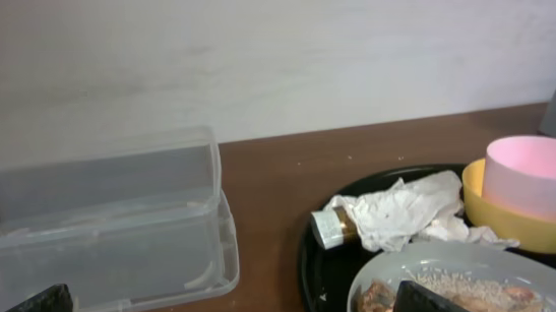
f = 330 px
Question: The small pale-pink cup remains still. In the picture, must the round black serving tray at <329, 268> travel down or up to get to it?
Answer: up

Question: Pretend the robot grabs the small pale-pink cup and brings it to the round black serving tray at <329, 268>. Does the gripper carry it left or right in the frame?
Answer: left

